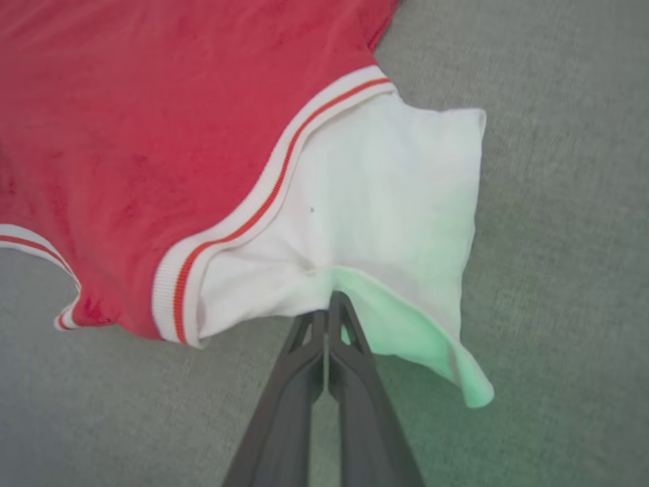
Operator: The spot at pixel (195,425): how much farther than the spot at pixel (602,329)?
Robot: roughly 2.1 centimeters
Operator: Give me the range from the camera to the spot at pixel (149,186).
Robot: roughly 16.8 centimeters
Operator: How far are the spot at pixel (195,425) and the spot at pixel (8,387) from each other?
Robot: roughly 12.4 centimeters
Operator: Which has the lower depth value, the spot at pixel (145,97) or the spot at pixel (36,34)?
Robot: the spot at pixel (145,97)
Operator: What is the depth value of the spot at pixel (8,387)?
Robot: roughly 18.1 centimeters
Operator: Measure the straight-line distance from the spot at pixel (36,34) to the spot at pixel (145,97).
Robot: roughly 12.8 centimeters
Operator: Give me the depth of the spot at pixel (27,237).
Robot: roughly 18.8 centimeters
